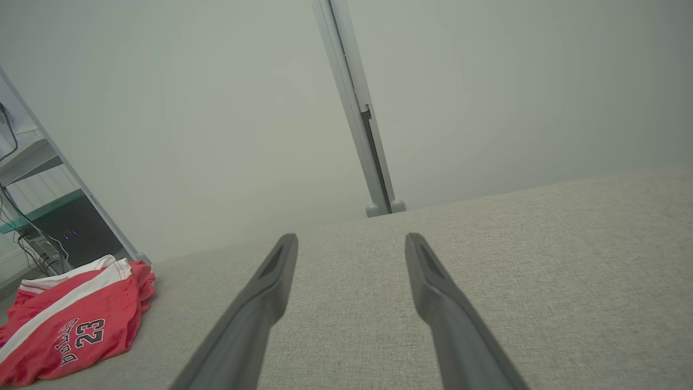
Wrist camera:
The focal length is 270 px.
Query: Checking: how far is the garment at x=71, y=319 from my camera right now? Use a full sentence.
Result: Looking through the camera, the garment at x=71, y=319 is about 13.1 inches away.
Query: Range to the spot at x=302, y=202? Use a full sentence.
Result: The spot at x=302, y=202 lies at roughly 31.2 inches from the camera.
Query: Checking: how far is the spot at x=509, y=68 from my camera right now? Use a full sentence.
Result: From where the picture was taken, the spot at x=509, y=68 is about 21.3 inches away.
Query: Looking at this photo, what's the depth of the spot at x=419, y=248? Use a full sentence.
Result: From the viewpoint of this photo, the spot at x=419, y=248 is 3.7 inches away.
Query: Distance from camera: which is greater, the spot at x=539, y=347 or the spot at x=164, y=280? Use a full sentence.
Result: Of the spot at x=539, y=347 and the spot at x=164, y=280, the more remote from the camera is the spot at x=164, y=280.
Query: depth from camera for the spot at x=372, y=81
Use a full sentence.
Result: Relative to the camera, the spot at x=372, y=81 sits at a depth of 23.7 inches.
Query: I want to know how far the spot at x=372, y=81 is from the spot at x=164, y=280. Use a full sentence.
Result: Between the spot at x=372, y=81 and the spot at x=164, y=280, the distance is 22.9 inches.
